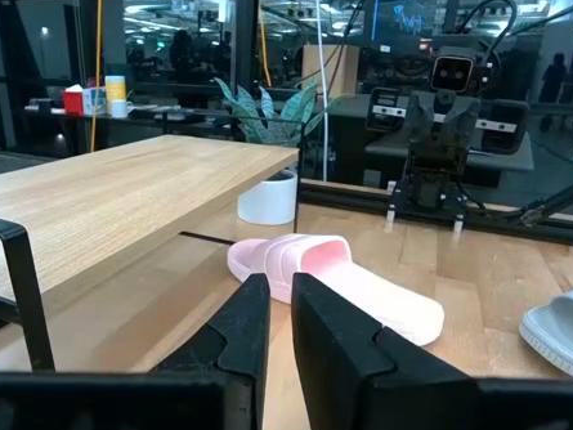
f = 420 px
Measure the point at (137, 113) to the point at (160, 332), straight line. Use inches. I get 91.1 in.
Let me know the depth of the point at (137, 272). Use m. That's 0.508 m.
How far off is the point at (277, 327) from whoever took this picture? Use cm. 42.2 cm, roughly.
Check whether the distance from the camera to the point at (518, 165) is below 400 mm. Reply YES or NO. NO
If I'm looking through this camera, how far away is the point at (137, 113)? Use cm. 244.8 cm or so.
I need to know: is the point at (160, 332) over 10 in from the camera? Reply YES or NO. YES
